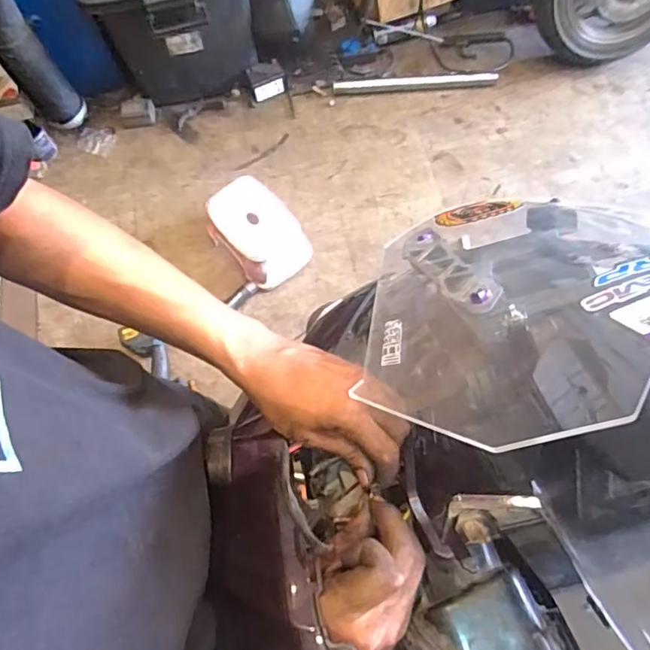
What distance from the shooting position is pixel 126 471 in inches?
11.13

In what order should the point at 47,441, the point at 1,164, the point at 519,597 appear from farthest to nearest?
1. the point at 519,597
2. the point at 1,164
3. the point at 47,441

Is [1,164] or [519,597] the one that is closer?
[1,164]

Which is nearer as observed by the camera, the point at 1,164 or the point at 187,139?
the point at 1,164

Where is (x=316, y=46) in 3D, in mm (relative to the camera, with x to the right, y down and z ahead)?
(-31, -933, 1792)

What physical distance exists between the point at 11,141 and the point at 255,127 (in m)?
1.62

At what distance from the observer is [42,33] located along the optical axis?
1.67m

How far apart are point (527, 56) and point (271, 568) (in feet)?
6.48

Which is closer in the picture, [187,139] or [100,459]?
[100,459]

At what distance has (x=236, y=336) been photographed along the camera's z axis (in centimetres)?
38.9

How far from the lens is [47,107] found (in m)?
1.76

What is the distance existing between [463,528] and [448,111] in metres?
1.67

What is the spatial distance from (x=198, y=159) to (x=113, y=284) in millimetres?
1523

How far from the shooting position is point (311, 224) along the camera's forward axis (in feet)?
5.47

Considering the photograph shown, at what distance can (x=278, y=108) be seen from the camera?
1.82 meters

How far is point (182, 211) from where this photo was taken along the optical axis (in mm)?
1779

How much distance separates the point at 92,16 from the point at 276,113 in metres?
0.61

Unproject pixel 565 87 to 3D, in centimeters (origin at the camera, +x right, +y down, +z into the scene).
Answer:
(78.8, -78.1, 178.2)

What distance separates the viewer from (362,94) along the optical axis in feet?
5.92

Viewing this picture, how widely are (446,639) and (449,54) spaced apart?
1948mm

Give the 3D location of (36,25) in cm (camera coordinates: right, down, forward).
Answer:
(-90.0, -93.3, 164.5)

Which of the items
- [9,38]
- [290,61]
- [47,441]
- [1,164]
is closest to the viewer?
[47,441]

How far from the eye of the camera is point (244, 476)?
383mm
